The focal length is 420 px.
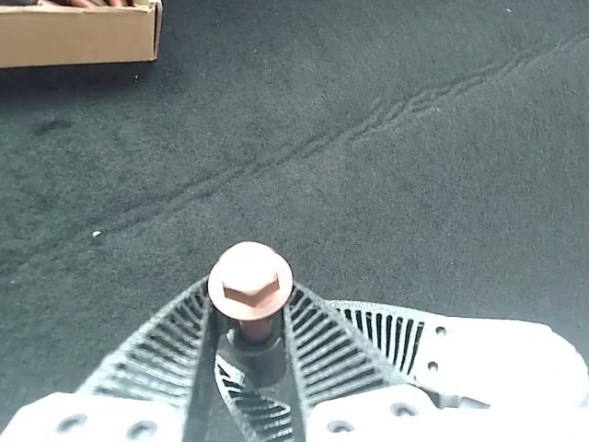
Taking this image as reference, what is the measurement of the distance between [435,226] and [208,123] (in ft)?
0.520

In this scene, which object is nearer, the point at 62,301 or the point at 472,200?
the point at 62,301

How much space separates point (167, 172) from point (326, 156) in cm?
9.8

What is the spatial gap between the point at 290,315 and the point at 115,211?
13.9 centimetres

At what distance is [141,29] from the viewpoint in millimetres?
231

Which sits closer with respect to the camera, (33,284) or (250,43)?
(33,284)

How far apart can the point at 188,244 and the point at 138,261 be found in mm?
25

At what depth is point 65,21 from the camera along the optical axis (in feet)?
0.694

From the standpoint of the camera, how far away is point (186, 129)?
23.9 cm

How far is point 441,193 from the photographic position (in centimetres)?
28.4

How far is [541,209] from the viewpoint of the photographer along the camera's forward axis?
0.310 meters

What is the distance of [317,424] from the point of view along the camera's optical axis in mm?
74

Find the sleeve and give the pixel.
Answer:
[254, 354]

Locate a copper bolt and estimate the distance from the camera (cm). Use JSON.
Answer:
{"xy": [251, 280], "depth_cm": 10.4}

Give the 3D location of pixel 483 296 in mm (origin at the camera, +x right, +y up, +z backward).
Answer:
(124, -50, -265)

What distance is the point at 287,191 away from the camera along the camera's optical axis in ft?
0.807

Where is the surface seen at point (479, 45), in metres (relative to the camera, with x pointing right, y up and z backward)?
(0.164, 0.146, -0.359)

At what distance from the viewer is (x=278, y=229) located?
0.235m

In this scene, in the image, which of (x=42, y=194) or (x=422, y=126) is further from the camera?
(x=422, y=126)
